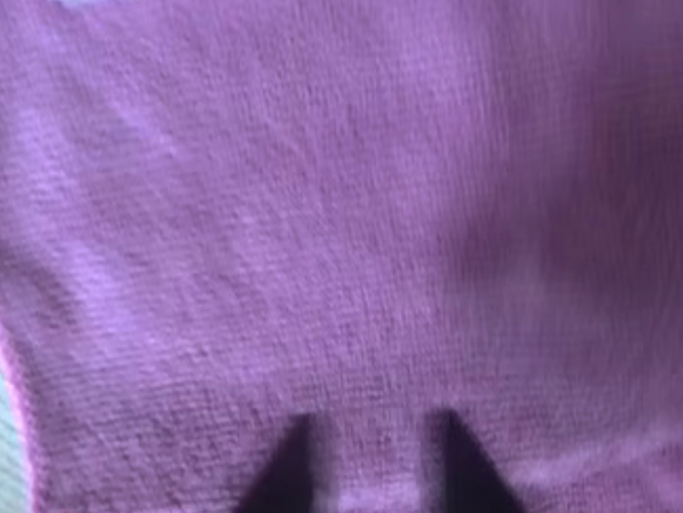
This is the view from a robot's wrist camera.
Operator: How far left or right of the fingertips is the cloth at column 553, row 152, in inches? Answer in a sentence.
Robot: I need to move sideways to line up with the cloth at column 553, row 152, and the move is 1.3 inches to the right.
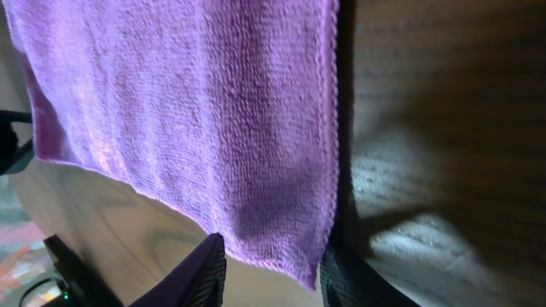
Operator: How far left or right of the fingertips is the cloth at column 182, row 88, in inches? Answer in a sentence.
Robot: I need to move sideways to line up with the cloth at column 182, row 88, and the move is 1.4 inches to the left.
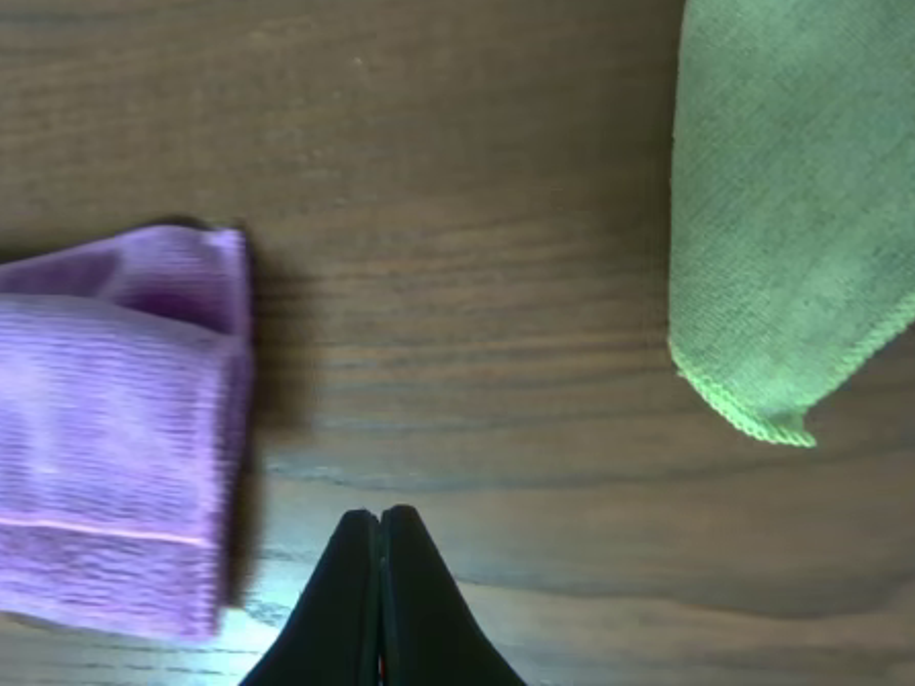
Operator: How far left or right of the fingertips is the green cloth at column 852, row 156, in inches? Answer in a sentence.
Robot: I need to move sideways to line up with the green cloth at column 852, row 156, and the move is 4.4 inches to the right.
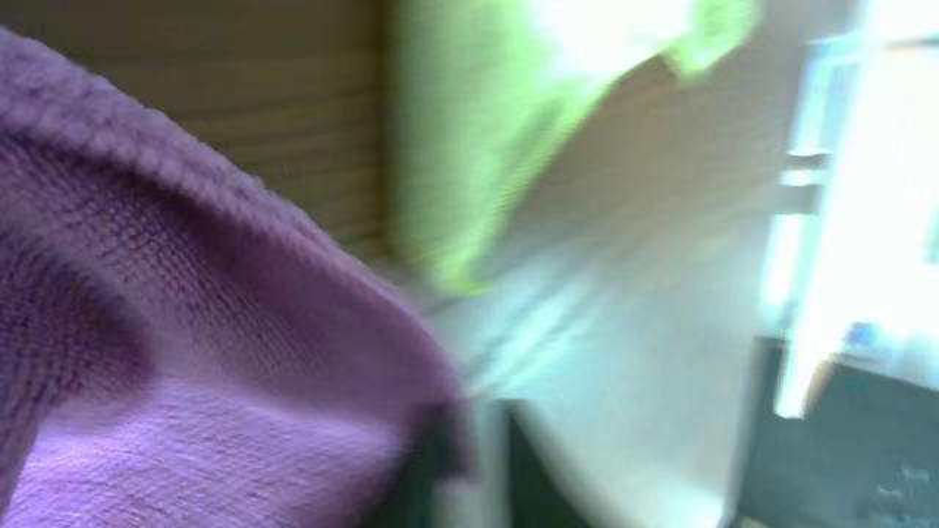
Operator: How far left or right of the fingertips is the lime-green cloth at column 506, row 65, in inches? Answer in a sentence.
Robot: I need to move sideways to line up with the lime-green cloth at column 506, row 65, and the move is 0.5 inches to the right.
